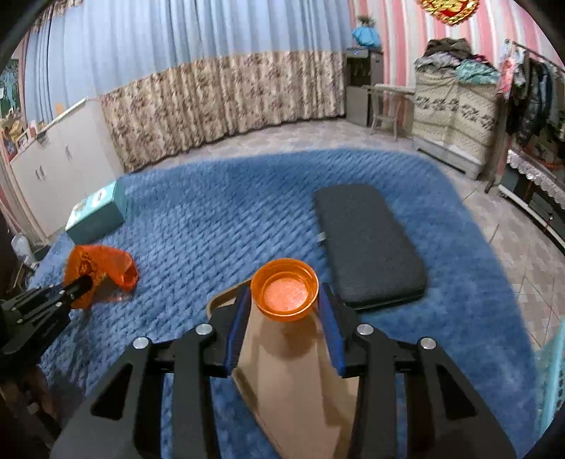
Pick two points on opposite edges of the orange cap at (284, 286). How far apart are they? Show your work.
Actual size ≈ 3.6 cm
Endpoints: (284, 258), (284, 321)
Apparent size = 321 - 258 = 63 px
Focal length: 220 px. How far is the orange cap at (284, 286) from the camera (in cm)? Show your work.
Distance from the camera = focal length * actual size / apparent size = 220 * 3.6 / 63 = 12.6 cm
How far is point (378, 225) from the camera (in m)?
0.194
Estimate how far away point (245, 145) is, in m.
1.970
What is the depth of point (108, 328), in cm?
14.3
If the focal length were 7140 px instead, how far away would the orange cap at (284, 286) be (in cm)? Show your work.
Distance from the camera = focal length * actual size / apparent size = 7140 * 3.6 / 63 = 408.0 cm
